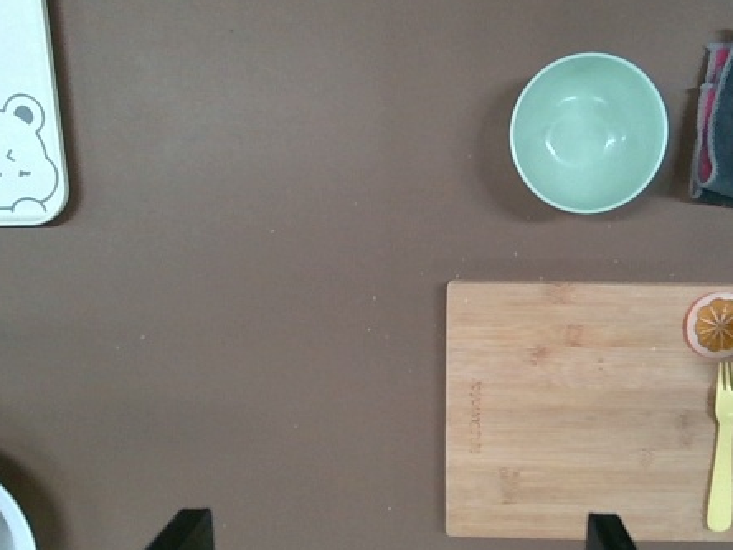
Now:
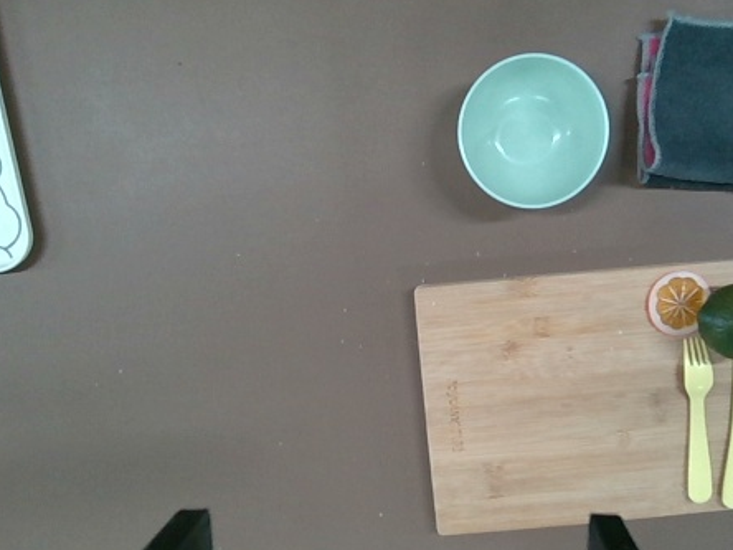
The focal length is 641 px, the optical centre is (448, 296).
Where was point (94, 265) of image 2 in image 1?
[127, 227]
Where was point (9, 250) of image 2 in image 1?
[43, 203]
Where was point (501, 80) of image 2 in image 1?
[559, 77]
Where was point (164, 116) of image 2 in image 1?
[211, 82]
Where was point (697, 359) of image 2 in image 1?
[731, 384]
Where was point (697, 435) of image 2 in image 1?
[722, 462]
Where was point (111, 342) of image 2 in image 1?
[136, 307]
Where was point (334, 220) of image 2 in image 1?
[373, 205]
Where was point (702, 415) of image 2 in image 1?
[730, 442]
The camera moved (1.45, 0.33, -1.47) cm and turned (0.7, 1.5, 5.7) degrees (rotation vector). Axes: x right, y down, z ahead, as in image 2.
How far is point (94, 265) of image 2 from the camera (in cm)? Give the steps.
Same point in image 1: (127, 227)
Lens distortion: small
With the camera's turn undone = (127, 227) rotated by (-0.7, -1.5, -5.7) degrees = (101, 267)
Disparity in x = 101 - 94 = 7 px, too small to triangulate
Depth ≈ 57.4 cm
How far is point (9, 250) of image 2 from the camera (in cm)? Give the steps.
Same point in image 1: (43, 203)
Lens distortion: small
With the camera's turn undone = (43, 203) rotated by (-0.7, -1.5, -5.7) degrees = (13, 252)
Disparity in x = 13 - 9 = 4 px, too small to triangulate
Depth ≈ 56.4 cm
